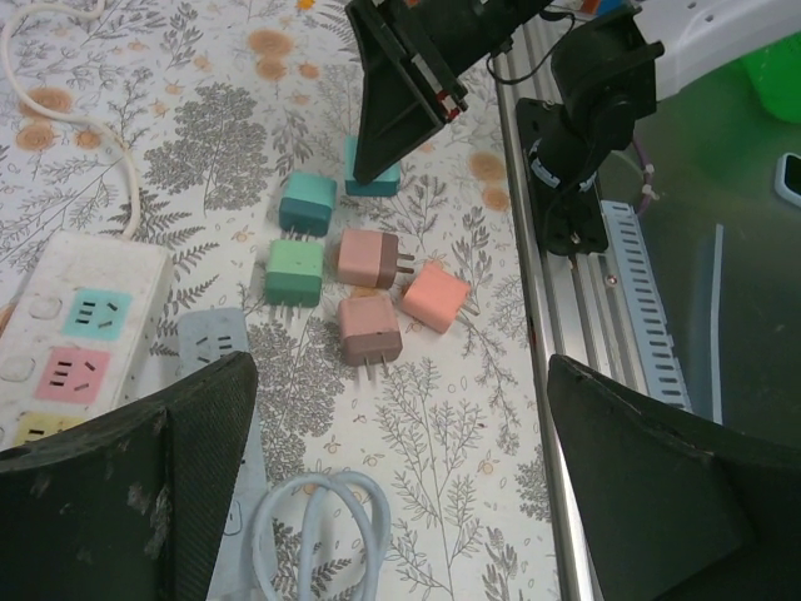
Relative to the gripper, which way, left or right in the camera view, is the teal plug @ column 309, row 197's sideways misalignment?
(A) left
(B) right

(A) left

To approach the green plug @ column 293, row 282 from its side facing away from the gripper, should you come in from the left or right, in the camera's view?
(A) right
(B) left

(B) left

